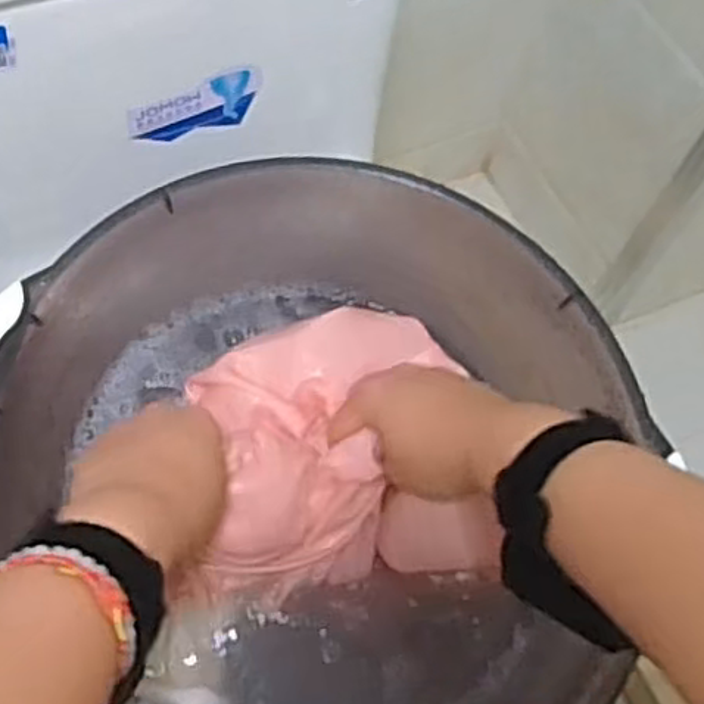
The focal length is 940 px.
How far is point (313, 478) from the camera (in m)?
0.538
